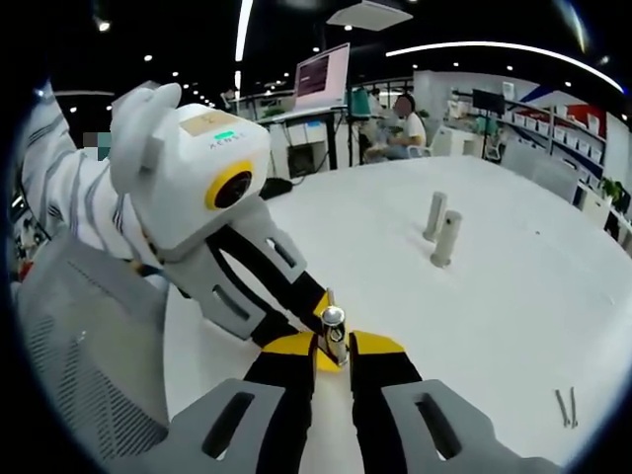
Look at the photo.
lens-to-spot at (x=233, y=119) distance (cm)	7.3
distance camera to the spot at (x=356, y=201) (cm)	37.0
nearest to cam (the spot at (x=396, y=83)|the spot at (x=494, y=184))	spot at (x=494, y=184)
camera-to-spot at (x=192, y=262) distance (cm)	9.8
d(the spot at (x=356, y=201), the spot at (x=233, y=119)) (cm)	31.2
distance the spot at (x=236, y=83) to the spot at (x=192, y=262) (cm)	552.7
